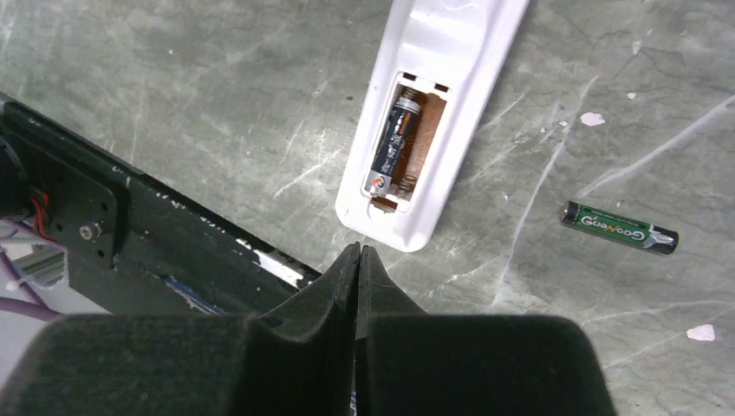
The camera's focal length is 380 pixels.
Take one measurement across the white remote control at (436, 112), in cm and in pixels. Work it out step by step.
Actual size ~ 4.9 cm
Edge pixels: (368, 85), (475, 129)
Size in pixels = sqrt((475 - 368)**2 + (129 - 85)**2) = 116 px
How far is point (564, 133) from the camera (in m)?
0.156
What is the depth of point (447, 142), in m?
0.154
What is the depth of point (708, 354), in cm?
16.4
